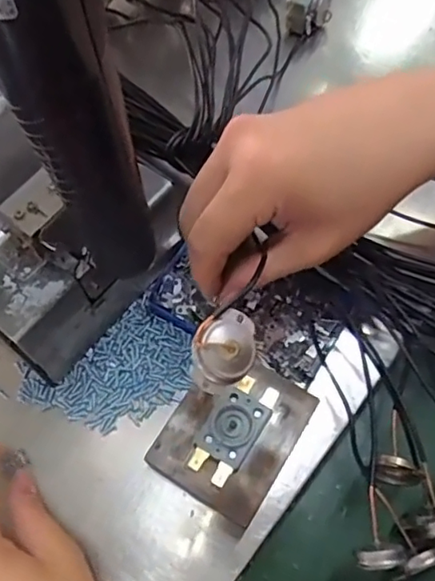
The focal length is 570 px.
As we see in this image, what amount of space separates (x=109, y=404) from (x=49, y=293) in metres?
0.087

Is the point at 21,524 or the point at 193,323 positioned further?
the point at 193,323

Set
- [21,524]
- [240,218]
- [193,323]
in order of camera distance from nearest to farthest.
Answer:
[240,218], [21,524], [193,323]

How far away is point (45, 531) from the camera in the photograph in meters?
0.284

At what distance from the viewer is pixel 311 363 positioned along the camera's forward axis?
342mm

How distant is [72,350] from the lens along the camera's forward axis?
1.088 ft

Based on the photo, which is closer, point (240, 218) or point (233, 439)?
point (240, 218)

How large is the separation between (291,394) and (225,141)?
14.2cm

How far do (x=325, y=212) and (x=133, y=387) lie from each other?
6.36 inches

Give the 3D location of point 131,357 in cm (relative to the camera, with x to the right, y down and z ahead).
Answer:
(-5.3, 4.2, 35.1)

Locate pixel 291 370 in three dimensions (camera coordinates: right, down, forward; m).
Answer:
(0.043, 0.048, 0.341)

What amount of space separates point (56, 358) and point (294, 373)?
139mm

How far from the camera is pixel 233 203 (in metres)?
0.244

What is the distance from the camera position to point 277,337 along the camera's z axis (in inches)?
13.79

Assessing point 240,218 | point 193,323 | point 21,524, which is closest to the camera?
point 240,218

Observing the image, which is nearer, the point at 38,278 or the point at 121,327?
the point at 38,278

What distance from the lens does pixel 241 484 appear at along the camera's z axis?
29.7 cm

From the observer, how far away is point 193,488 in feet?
0.974

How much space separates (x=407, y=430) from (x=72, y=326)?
0.196 meters

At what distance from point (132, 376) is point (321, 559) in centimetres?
15.1

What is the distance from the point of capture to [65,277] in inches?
11.47

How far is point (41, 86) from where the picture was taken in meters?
0.171

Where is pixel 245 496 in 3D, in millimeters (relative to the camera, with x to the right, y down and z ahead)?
(14, 107, 295)
